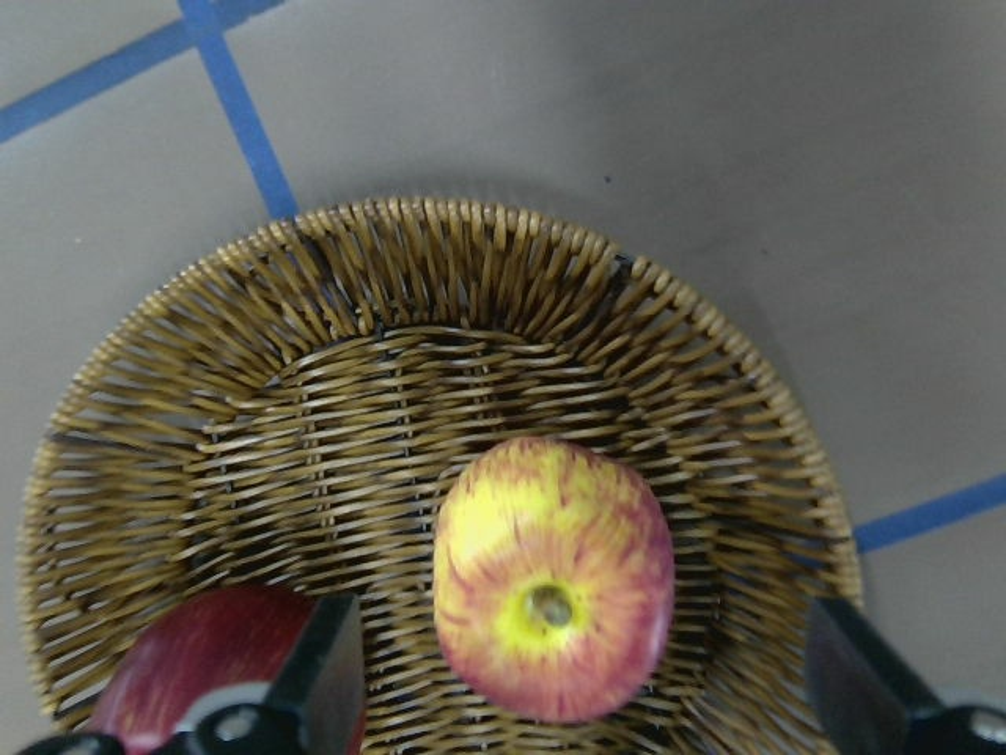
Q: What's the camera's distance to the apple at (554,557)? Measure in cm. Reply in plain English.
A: The apple at (554,557) has a depth from the camera of 19.7 cm.
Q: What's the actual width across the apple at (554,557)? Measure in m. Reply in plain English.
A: For the apple at (554,557), the width is 0.068 m.
